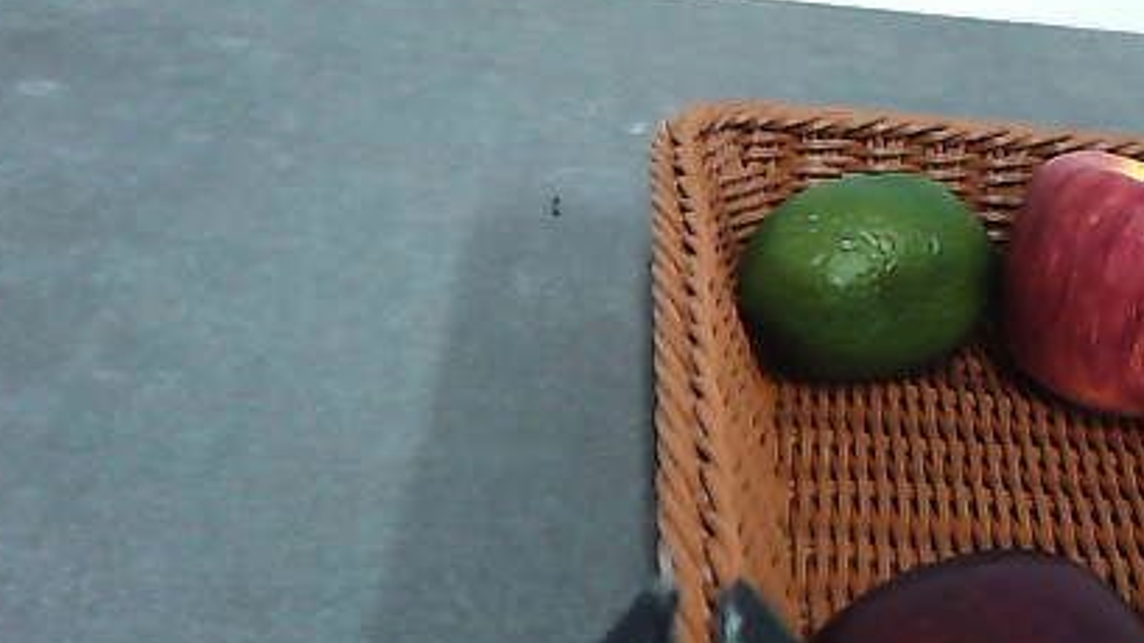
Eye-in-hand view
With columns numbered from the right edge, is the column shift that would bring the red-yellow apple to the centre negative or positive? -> positive
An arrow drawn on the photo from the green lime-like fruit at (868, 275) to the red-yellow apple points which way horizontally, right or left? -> right
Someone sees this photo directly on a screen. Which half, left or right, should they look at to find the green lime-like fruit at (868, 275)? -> right
